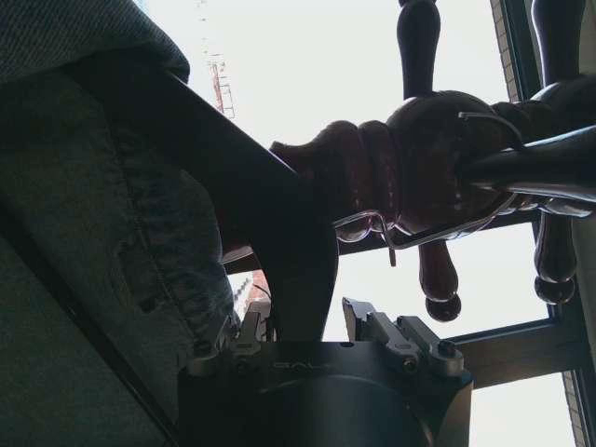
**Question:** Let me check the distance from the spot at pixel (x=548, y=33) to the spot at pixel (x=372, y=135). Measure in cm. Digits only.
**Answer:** 15.5

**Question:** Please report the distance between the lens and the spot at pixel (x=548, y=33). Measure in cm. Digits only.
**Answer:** 23.9

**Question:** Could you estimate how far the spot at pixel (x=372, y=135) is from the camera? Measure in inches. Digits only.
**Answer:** 7.8

